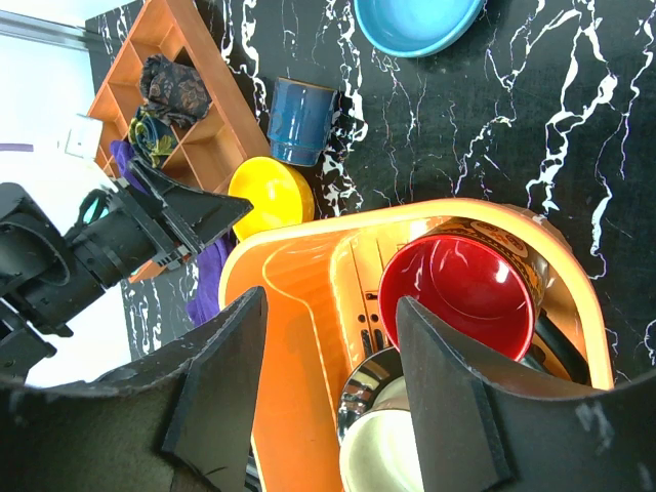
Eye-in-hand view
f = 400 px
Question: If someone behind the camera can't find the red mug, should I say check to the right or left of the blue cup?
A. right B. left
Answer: A

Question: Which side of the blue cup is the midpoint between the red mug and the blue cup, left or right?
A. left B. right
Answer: B

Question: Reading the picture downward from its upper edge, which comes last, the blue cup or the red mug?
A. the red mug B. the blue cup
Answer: A

